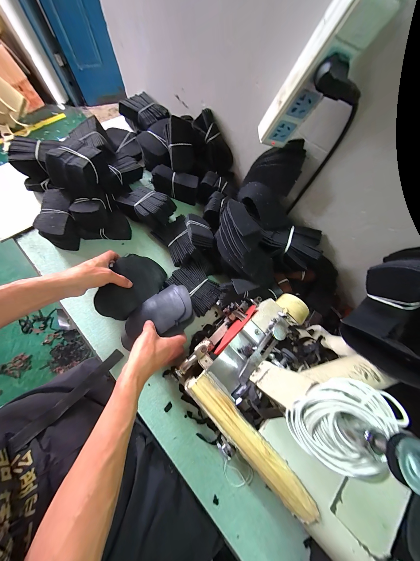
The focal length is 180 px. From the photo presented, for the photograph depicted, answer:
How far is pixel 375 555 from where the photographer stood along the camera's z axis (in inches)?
9.44

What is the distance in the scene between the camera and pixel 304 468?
264mm

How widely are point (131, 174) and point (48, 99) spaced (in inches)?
67.57

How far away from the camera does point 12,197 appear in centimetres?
47.8

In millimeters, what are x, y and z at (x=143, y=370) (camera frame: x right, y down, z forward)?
(-106, 143, 286)

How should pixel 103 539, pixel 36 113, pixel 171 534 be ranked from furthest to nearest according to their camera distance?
pixel 36 113 > pixel 171 534 > pixel 103 539

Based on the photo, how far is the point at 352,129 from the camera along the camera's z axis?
0.265 meters

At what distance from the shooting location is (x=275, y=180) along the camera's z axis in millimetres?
363

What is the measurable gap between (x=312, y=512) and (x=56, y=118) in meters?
2.388

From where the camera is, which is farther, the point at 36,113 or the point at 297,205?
the point at 36,113

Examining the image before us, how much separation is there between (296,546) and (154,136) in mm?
969

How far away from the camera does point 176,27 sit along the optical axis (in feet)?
1.614

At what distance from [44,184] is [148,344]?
0.494 m

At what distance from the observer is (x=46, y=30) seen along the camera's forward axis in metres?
1.105

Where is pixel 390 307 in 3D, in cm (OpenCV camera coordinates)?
(29.4, 4.4, 29.2)

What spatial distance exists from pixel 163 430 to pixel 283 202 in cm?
56.8

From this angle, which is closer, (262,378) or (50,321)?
(262,378)

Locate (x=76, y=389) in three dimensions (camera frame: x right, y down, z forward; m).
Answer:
(-0.253, 0.207, 0.341)

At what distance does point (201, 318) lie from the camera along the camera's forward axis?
452 millimetres

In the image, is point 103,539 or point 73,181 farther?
point 73,181

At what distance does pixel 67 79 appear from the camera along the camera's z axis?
1.297m

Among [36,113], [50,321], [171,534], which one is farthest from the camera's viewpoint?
[36,113]

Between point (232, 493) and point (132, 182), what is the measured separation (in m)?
0.770
